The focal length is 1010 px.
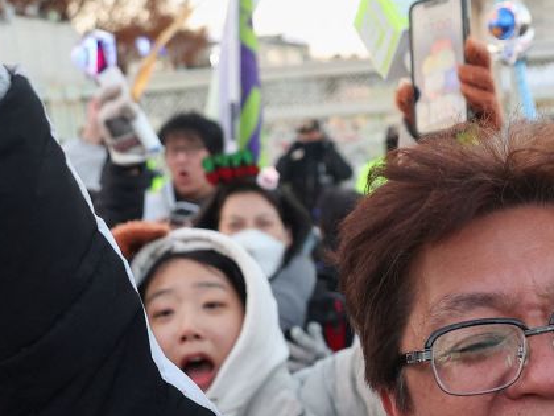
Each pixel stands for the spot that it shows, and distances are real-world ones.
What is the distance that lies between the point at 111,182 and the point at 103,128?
0.39 m

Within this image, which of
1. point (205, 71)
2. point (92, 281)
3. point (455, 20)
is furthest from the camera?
point (205, 71)

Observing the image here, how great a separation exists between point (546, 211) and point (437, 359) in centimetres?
25

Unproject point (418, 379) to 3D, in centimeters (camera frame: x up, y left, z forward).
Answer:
(-23, -19, 131)

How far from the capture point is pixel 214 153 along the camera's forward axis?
5088mm

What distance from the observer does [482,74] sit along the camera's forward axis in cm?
217

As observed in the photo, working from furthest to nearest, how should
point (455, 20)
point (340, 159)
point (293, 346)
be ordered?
point (340, 159) → point (293, 346) → point (455, 20)

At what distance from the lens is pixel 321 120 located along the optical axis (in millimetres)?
14546

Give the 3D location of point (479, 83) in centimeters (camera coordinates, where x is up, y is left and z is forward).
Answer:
(27, -43, 217)

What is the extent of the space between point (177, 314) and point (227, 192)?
1.70 meters

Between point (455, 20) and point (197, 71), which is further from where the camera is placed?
point (197, 71)

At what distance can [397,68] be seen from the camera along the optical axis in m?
2.92

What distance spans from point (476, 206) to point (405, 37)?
5.21 ft

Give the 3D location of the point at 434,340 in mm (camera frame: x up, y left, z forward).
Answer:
(-168, -202, 1275)

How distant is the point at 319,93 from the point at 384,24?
12.7 m

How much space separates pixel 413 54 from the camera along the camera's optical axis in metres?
2.55

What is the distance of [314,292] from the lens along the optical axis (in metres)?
4.22

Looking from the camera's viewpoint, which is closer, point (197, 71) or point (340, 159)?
point (340, 159)

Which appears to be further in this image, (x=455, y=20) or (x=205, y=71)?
(x=205, y=71)

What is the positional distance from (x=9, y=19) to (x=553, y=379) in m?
16.4

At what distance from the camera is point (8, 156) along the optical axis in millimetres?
1094

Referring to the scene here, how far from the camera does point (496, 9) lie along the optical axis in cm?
337

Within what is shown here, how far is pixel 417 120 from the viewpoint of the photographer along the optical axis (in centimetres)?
249
